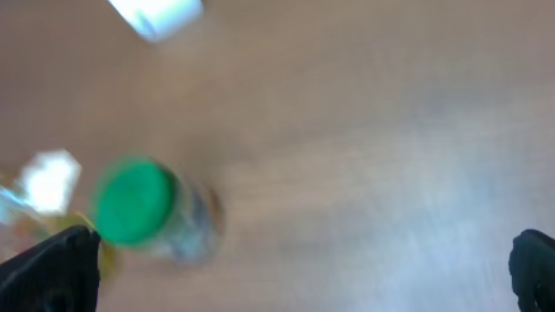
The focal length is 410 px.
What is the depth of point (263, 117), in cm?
41.9
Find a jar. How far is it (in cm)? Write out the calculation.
Position in the image: (154, 208)
Edge pixels: (99, 194), (215, 222)
Apparent size = sqrt((215 - 99)**2 + (222 - 194)**2) = 119 px
Actual size ~ 9.7 cm
Depth = focal length * actual size / apparent size = 410 * 9.7 / 119 = 33.4 cm
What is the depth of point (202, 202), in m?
0.353
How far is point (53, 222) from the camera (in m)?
0.443
